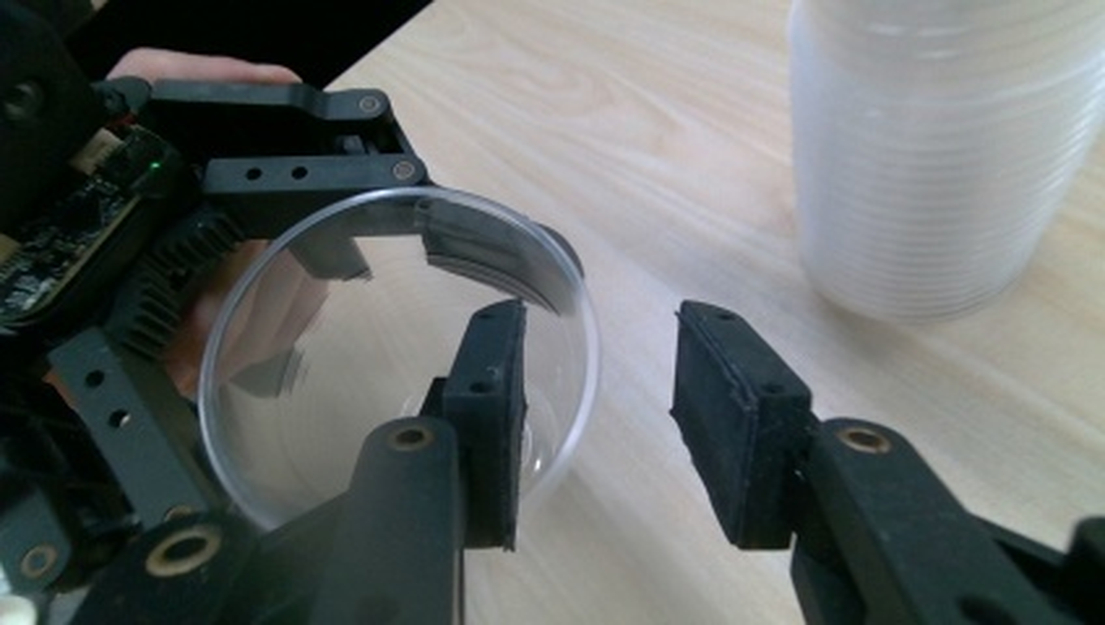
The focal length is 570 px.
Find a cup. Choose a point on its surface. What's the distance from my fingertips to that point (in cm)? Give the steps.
Where the fingertips would meet: pixel (596, 344), depth ≈ 11.2 cm
Cup: pixel (431, 259), depth ≈ 13.3 cm
Forward = object depth − fingertip depth = 13.3 − 11.2 = 2.1 cm
Right of the fingertips ≈ -3.7 cm
Down from the fingertips ≈ -1.9 cm
Total distance = √(forward² + right² + down²) = √(2.1² + (-3.7)² + (-1.9)²) = 4.7 cm
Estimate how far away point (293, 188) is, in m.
0.124
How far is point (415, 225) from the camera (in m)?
0.125
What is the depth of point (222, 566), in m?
0.055
